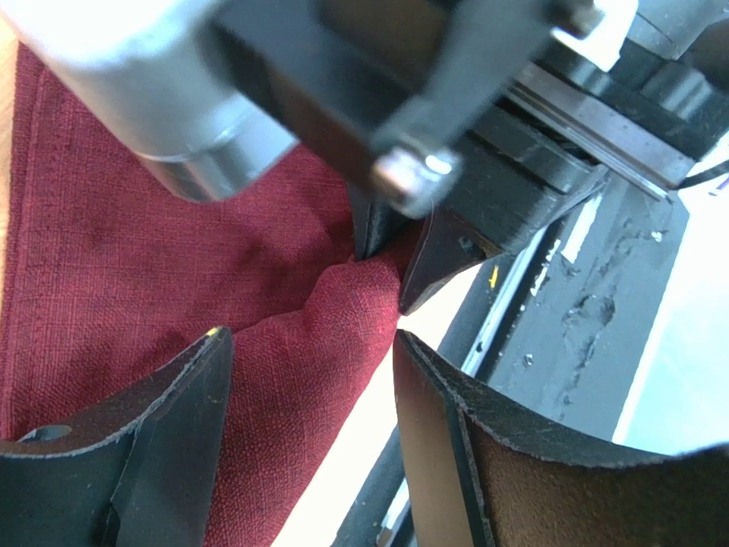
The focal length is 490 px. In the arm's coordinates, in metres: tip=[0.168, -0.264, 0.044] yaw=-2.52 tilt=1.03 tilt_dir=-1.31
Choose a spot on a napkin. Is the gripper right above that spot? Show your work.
Napkin: at (118, 251)
Going straight down, the gripper lands at: (295, 338)
Error right in the image ≈ -0.050 m
Error up in the image ≈ 0.028 m
Image right, in the arm's axes = (cos(yaw), sin(yaw)) = (cos(-2.52), sin(-2.52)) = (-0.813, -0.582)
Image up, in the arm's axes = (-sin(yaw), cos(yaw)) = (0.582, -0.813)
Move = error right × image right + error up × image up = -0.050 × (-0.813, -0.582) + 0.028 × (0.582, -0.813) = (0.057, 0.006) m
Goal = tip + move = (0.168, -0.264) + (0.057, 0.006) = (0.225, -0.258) m
Distance to move = √(0.057² + 0.006²) = 0.057 m
Lined up (within 0.02 m)? 0.057 ≥ 0.02, so no
